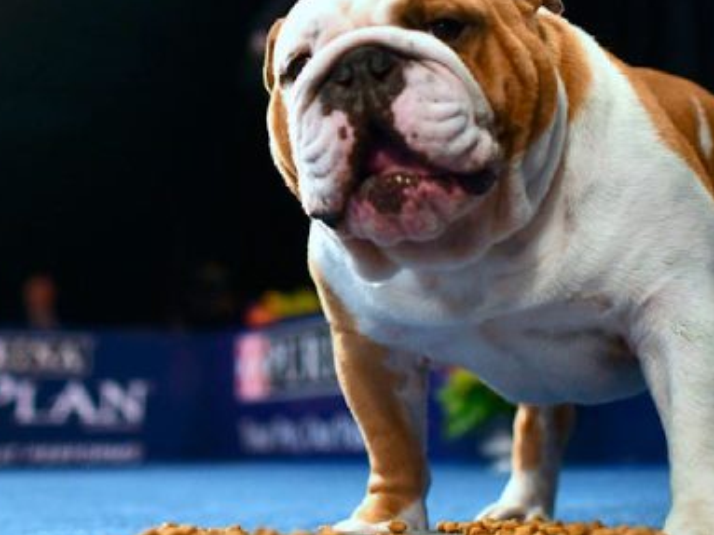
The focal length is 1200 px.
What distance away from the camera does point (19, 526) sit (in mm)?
2282

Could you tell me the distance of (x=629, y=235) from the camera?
52.6 inches

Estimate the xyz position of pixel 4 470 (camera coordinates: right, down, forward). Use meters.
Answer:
(-1.86, 1.07, 6.36)

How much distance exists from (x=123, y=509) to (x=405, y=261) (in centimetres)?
176

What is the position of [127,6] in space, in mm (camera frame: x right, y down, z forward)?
(-1926, -2191, 9876)

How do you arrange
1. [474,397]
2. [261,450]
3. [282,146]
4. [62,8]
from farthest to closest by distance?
[62,8], [261,450], [474,397], [282,146]

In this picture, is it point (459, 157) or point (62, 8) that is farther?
point (62, 8)

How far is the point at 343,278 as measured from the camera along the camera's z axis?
1.50 meters

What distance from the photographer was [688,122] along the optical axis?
1.61m

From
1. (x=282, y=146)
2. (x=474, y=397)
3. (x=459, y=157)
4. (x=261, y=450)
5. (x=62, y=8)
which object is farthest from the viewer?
(x=62, y=8)

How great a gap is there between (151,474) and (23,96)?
5864 mm

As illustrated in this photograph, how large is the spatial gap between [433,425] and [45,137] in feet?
20.6

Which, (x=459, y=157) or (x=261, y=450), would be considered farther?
(x=261, y=450)

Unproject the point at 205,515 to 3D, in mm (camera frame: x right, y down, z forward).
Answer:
(-340, 554, 2718)

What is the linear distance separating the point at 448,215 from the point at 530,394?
48cm

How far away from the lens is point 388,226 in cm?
128

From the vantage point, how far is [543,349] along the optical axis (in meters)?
1.49

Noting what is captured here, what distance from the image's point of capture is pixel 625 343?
4.82 ft

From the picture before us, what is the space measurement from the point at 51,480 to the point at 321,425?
1.68 meters

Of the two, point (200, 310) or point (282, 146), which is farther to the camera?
point (200, 310)

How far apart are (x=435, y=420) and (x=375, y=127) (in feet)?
14.6

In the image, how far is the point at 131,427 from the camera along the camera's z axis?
23.8 ft

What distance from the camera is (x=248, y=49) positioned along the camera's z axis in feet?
32.3
